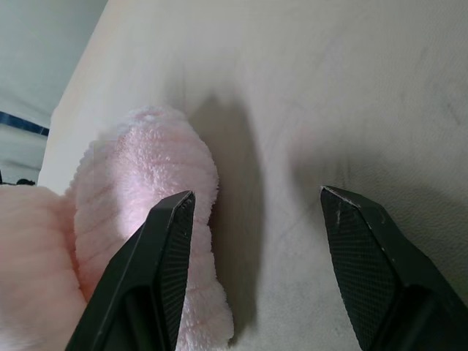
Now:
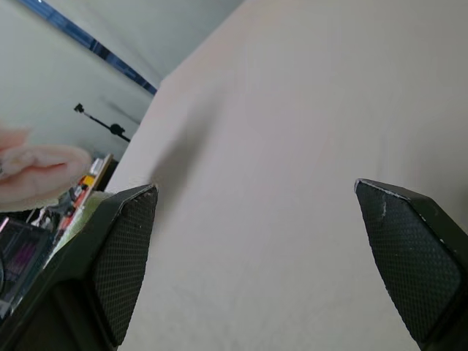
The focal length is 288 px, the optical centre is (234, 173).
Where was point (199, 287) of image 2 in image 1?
hidden
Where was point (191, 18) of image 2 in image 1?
[61, 51]
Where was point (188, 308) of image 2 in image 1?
hidden
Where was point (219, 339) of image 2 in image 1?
hidden
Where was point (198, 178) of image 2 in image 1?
hidden
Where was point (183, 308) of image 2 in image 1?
hidden
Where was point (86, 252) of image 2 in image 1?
on the gripper
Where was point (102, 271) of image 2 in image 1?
on the gripper
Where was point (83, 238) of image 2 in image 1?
on the gripper
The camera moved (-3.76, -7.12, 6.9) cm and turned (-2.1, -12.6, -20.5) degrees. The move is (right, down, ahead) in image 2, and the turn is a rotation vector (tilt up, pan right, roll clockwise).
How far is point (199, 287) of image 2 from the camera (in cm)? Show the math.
Same point in image 1: hidden, so can't triangulate
Estimated depth ~ 20.6 cm
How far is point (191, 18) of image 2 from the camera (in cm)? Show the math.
Same point in image 1: (61, 51)
Lens distortion: too large to triangulate
Estimated depth ~ 90.4 cm
